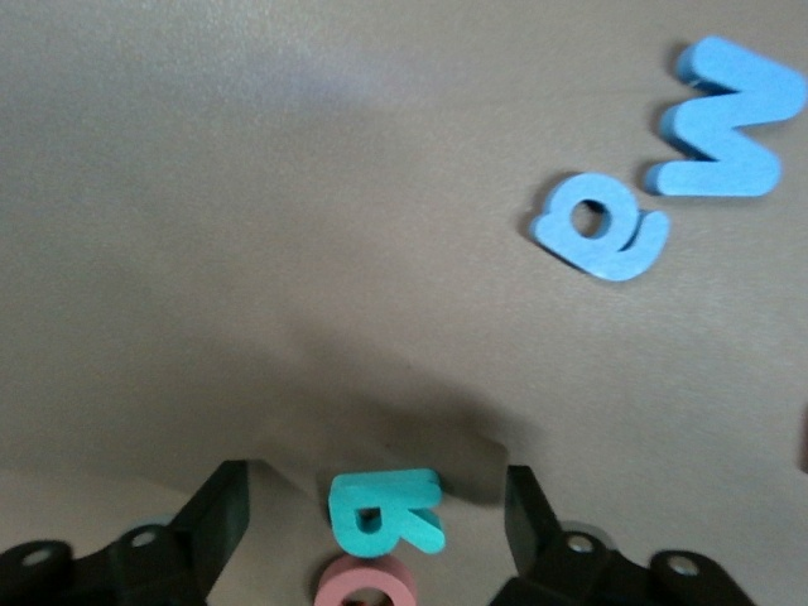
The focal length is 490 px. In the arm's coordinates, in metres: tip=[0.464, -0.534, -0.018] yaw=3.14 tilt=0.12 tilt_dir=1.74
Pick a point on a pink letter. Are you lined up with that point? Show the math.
Pink letter: at (368, 581)
Where the gripper would land: (377, 493)
Gap right in the image ≈ -0.003 m
Gap up in the image ≈ -0.019 m
Image right, in the arm's axes = (cos(yaw), sin(yaw)) = (cos(3.14), sin(3.14)) = (-1.000, 0.002)
Image up, in the arm's axes = (-sin(yaw), cos(yaw)) = (-0.002, -1.000)
Move = gap right · image right + gap up · image up = -0.003 · (-1.000, 0.002) + (-0.019) · (-0.002, -1.000) = (0.003, 0.019) m
New position = tip + move = (0.464, -0.534) + (0.003, 0.019) = (0.467, -0.515) m
Length of the move = √(0.003² + 0.019²) = 0.019 m
Lined up (within 0.02 m)? 0.019 < 0.02, so yes
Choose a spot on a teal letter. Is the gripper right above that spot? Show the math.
Teal letter: at (378, 511)
Where the gripper would land: (377, 493)
Gap right in the image ≈ 0.001 m
Gap up in the image ≈ 0.002 m
Image right, in the arm's axes = (cos(yaw), sin(yaw)) = (cos(3.14), sin(3.14)) = (-1.000, 0.002)
Image up, in the arm's axes = (-sin(yaw), cos(yaw)) = (-0.002, -1.000)
Move = gap right · image right + gap up · image up = 0.001 · (-1.000, 0.002) + 0.002 · (-0.002, -1.000) = (-0.001, -0.002) m
New position = tip + move = (0.464, -0.534) + (-0.001, -0.002) = (0.463, -0.536) m
Length of the move = √((-0.001)² + (-0.002)²) = 0.002 m
Lined up (within 0.02 m)? 0.002 < 0.02, so yes
